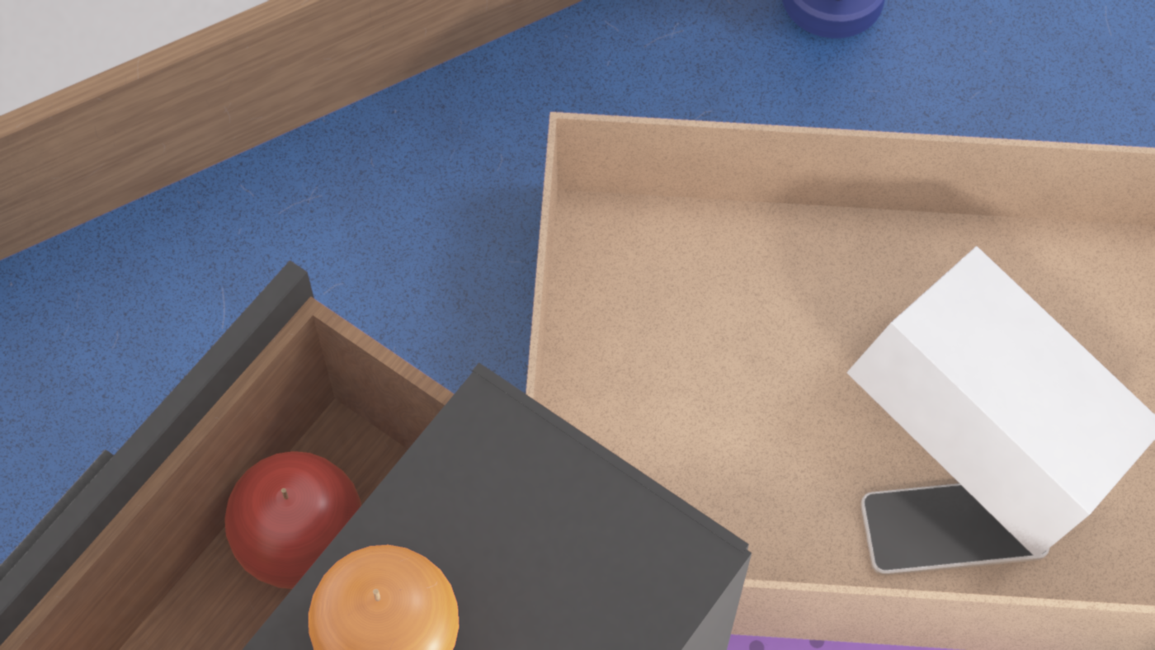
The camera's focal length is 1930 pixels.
[INFO] Distance (the box at (1006, 402), the phone at (935, 531)): 0.4 ft
[INFO] more remote of the point at (245, 539) and the box at (1006, 402): the box at (1006, 402)
[INFO] the phone at (935, 531) distance from lens: 5.1 ft
[INFO] direct distance the point at (678, 461)–the point at (1085, 376): 1.1 ft
[INFO] the point at (669, 123) observed depth: 5.2 ft
[INFO] the point at (678, 461) camera distance: 5.2 ft
[INFO] depth difference (the point at (91, 25) farther than the point at (978, 355)): 4.1 ft
